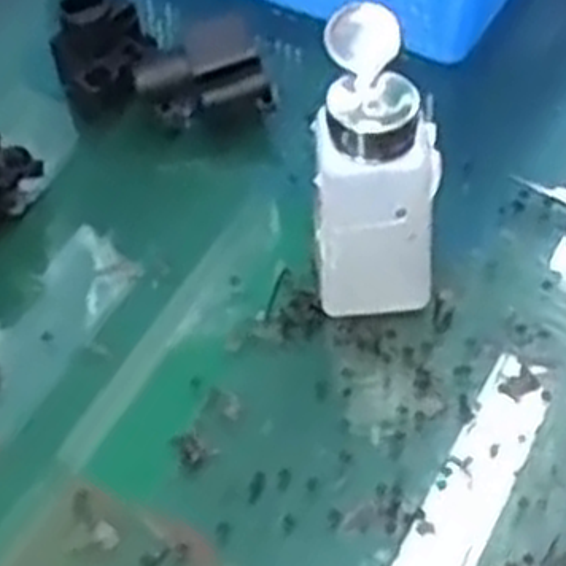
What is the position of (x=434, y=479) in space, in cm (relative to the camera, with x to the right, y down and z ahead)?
(6.8, 8.8, 56.4)

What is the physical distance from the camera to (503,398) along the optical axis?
0.587 metres

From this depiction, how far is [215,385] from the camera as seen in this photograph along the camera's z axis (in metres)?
0.604

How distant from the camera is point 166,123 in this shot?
0.703 meters

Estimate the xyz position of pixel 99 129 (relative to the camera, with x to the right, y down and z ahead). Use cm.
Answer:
(-10.7, -8.9, 72.1)

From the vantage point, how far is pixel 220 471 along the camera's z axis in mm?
576

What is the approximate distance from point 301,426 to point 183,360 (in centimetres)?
6.8

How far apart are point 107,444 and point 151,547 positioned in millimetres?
54

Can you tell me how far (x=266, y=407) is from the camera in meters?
0.594

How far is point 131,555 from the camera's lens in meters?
0.560

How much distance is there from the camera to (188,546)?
0.559 meters

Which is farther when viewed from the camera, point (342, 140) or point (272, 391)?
point (272, 391)

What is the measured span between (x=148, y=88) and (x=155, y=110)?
0.83 inches

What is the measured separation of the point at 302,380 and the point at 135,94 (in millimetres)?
208

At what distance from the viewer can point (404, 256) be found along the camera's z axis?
585mm

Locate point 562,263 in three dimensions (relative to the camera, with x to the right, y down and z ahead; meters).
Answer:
(0.142, -0.010, 0.629)

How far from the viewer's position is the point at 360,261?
584mm

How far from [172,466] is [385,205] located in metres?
0.154

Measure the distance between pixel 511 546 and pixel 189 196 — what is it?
0.301 m
